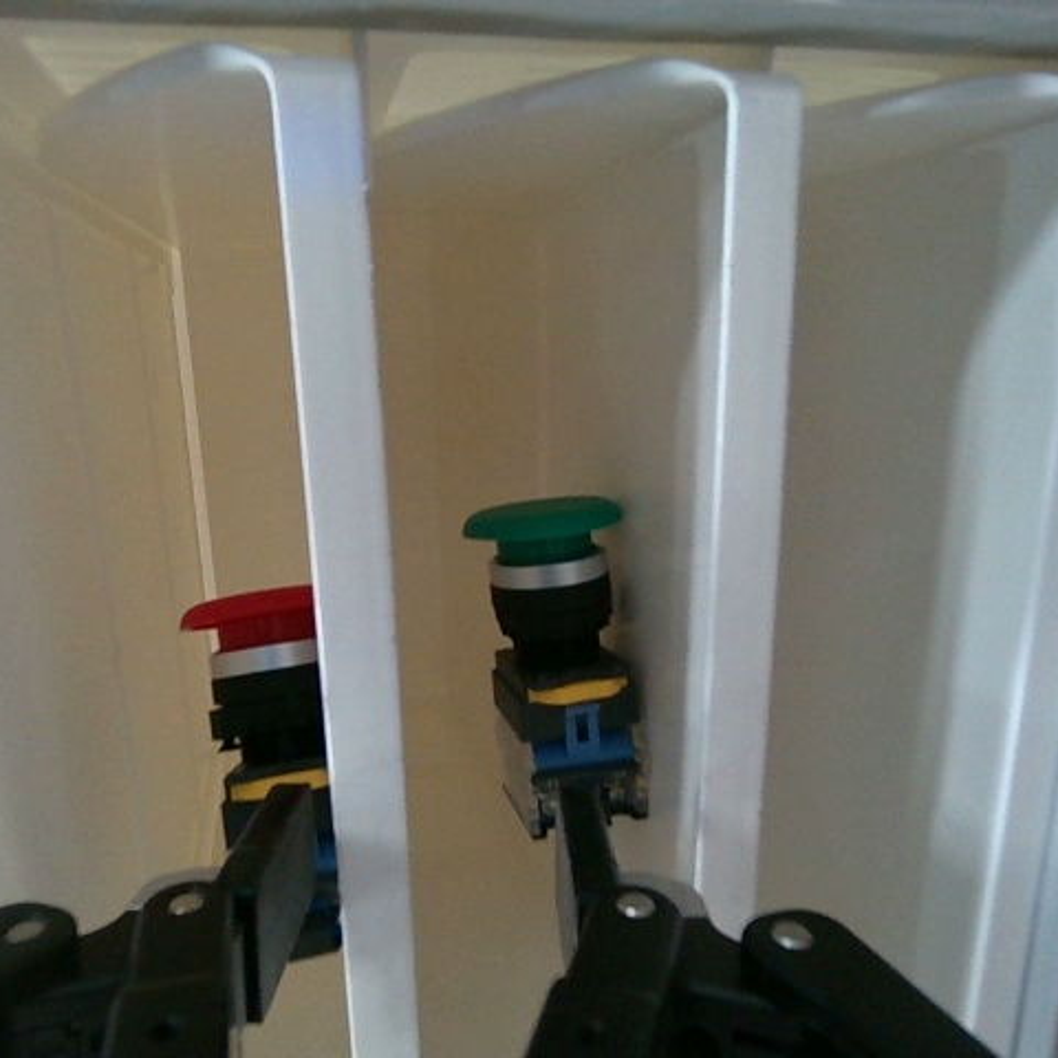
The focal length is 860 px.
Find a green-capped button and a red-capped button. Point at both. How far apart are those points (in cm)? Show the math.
Green-capped button: pixel (532, 530), depth ≈ 19.9 cm
Red-capped button: pixel (258, 618), depth ≈ 19.0 cm
Difference across the image ≈ 6.4 cm
Depth difference = 19.9 − 19.0 = 0.9 cm
Total distance = √(difference across the image² + depth difference²) = √(6.4² + 0.9²) = 6.5 cm
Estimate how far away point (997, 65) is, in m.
0.143
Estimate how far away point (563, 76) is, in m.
0.138
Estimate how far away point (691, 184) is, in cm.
14.4
